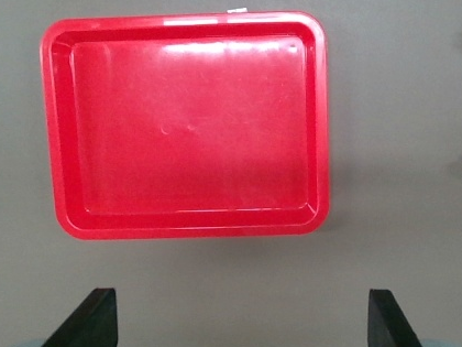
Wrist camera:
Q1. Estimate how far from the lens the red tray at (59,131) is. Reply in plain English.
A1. That's 0.502 m.

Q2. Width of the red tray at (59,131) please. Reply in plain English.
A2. Approximately 0.330 m.

